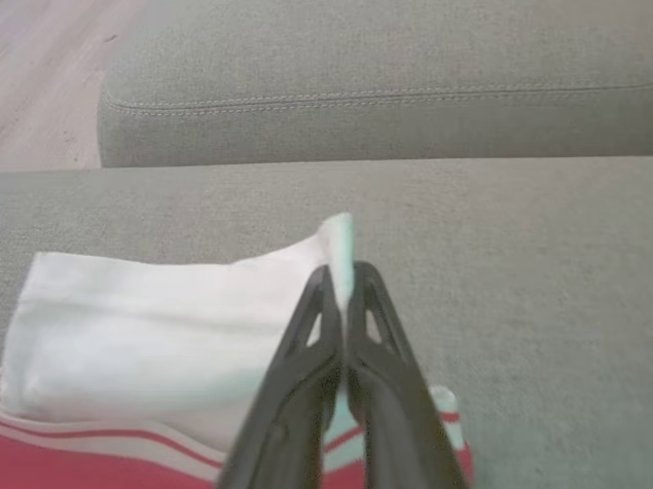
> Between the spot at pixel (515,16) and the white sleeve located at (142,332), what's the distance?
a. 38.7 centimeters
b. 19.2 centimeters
a
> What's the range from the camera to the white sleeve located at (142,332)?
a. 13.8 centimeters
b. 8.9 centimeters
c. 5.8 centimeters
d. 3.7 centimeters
a
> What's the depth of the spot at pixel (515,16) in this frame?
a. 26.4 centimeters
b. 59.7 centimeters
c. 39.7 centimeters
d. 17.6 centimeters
c
